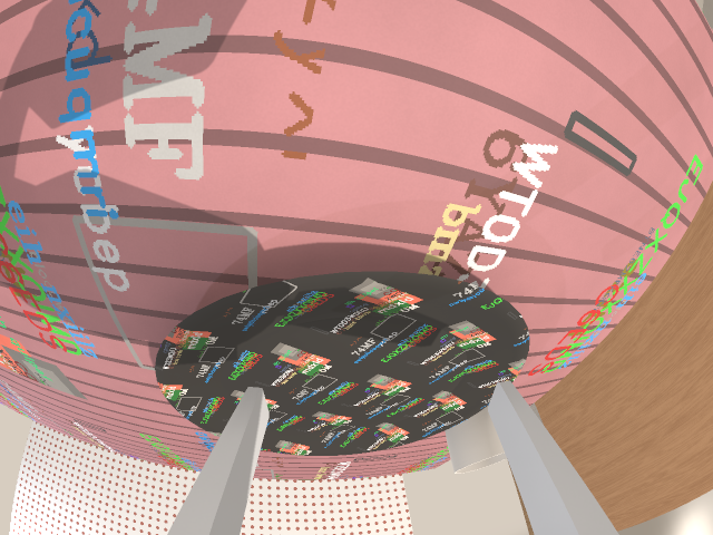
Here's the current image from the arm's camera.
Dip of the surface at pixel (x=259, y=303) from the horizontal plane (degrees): 22°
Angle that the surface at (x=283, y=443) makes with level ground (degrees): 21°
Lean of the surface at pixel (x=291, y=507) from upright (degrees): 0°
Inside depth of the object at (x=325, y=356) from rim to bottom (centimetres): 1.1 cm
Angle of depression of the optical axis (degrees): 49°
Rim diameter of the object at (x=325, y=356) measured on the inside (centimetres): 19.7 cm
